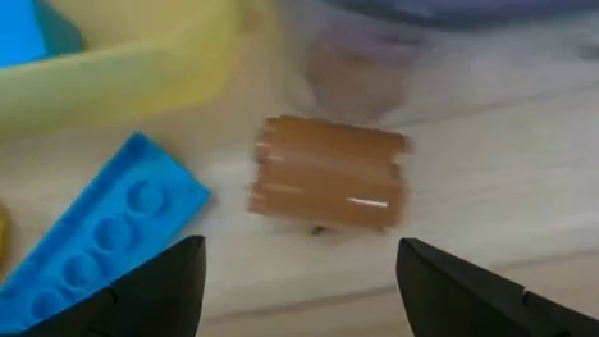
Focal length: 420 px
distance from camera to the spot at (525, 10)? 14.9 centimetres
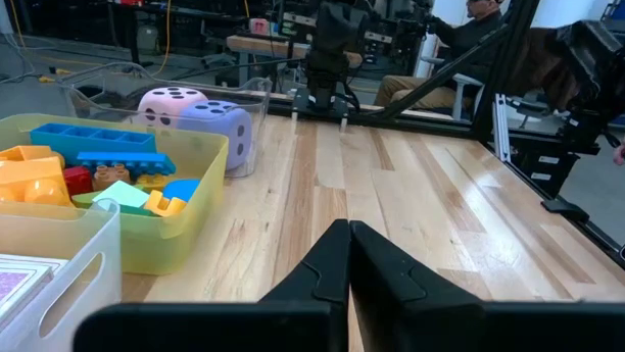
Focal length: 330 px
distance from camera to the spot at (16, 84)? 311.2 centimetres
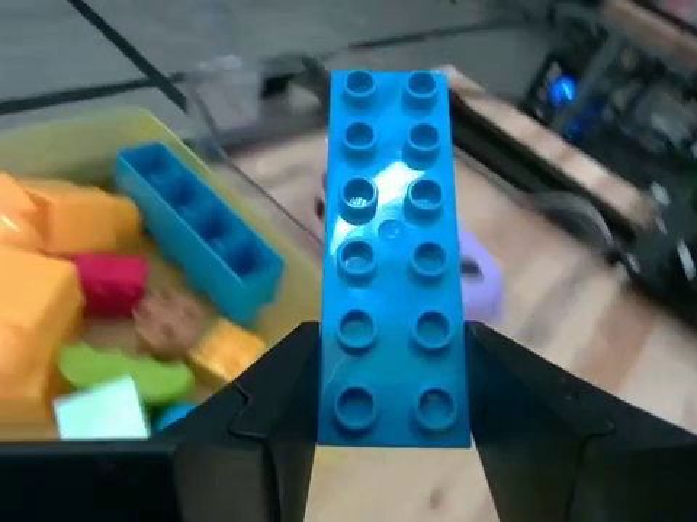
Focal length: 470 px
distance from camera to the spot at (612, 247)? 47.2 centimetres
